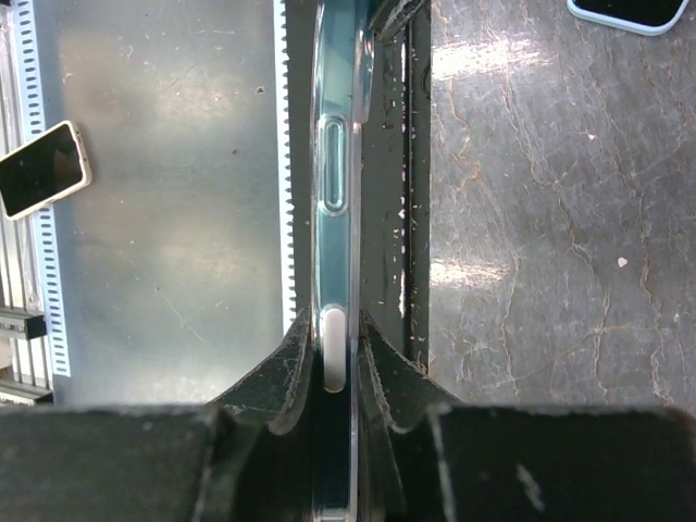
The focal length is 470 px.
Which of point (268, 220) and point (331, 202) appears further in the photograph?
point (268, 220)

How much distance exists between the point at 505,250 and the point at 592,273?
68 millimetres

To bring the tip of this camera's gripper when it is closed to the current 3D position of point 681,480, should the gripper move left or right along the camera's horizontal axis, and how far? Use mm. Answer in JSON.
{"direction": "right", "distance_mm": 26}

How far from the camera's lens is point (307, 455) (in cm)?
8.8

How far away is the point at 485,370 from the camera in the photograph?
412 mm

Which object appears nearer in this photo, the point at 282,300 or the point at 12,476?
the point at 12,476

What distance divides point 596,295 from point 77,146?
57.1 cm

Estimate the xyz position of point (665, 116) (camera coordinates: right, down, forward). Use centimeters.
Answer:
(22.8, -10.4, 33.6)

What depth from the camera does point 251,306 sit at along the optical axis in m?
0.497

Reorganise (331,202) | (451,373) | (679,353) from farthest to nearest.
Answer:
(451,373)
(679,353)
(331,202)

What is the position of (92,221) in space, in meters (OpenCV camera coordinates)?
(-0.314, -0.049, 0.571)

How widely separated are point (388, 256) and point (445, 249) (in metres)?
0.052

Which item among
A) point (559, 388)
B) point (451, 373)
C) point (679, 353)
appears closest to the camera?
point (679, 353)

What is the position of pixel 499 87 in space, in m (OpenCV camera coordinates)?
(0.122, -0.139, 0.376)

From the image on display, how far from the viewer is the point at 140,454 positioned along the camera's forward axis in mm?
32

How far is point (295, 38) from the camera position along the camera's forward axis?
0.435 m

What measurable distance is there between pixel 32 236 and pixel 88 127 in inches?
7.25

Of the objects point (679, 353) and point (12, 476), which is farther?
point (679, 353)

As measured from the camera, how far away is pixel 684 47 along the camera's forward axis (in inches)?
12.85

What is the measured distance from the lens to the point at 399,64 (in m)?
0.404

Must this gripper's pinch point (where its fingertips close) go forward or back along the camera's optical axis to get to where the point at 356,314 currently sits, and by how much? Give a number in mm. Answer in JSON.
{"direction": "back", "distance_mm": 42}

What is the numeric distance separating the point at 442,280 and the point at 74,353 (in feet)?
1.662

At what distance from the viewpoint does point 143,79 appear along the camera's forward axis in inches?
20.12

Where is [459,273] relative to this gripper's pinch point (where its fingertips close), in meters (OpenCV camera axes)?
(0.101, -0.007, 0.260)

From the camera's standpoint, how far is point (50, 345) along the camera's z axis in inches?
25.10

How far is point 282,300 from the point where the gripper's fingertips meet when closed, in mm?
339

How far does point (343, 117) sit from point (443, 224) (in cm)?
32.1
